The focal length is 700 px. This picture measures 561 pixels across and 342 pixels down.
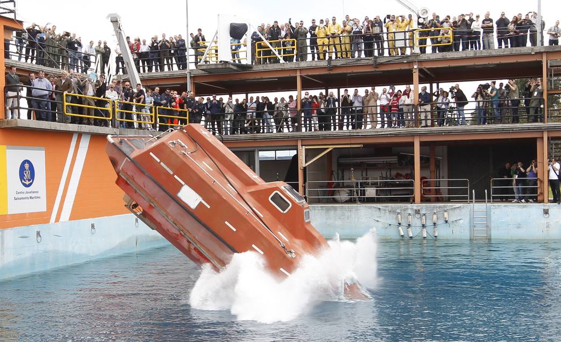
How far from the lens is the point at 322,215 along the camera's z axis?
27146 millimetres

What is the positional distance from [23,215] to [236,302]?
30.4 feet

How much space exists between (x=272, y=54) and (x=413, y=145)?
7.40 meters

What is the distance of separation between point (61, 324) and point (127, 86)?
44.8 ft

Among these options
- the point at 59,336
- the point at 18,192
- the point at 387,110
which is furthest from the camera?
the point at 387,110

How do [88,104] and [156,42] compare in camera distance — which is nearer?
[88,104]

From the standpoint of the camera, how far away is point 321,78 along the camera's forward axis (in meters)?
31.5

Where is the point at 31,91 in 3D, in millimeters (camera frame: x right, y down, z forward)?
(-7355, -2360, 20641)

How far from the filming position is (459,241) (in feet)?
80.9

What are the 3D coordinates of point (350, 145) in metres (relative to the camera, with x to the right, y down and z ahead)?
(2.83, -1.03, 28.36)

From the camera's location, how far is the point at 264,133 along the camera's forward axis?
29569 mm

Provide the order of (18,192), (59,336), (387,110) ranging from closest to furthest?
(59,336), (18,192), (387,110)

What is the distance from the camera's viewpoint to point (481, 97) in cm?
2725

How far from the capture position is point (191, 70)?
3053 centimetres

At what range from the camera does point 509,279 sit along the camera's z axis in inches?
643

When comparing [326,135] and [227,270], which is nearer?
[227,270]

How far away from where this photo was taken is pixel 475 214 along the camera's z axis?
2537 cm

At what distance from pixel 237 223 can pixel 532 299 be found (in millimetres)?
6116

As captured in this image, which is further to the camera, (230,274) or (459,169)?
(459,169)

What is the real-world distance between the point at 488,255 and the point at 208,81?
1577 centimetres

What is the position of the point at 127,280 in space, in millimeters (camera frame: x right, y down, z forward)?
(-3780, 2682, 17297)

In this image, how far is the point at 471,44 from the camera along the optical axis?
92.4 ft

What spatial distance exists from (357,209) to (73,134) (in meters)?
10.9
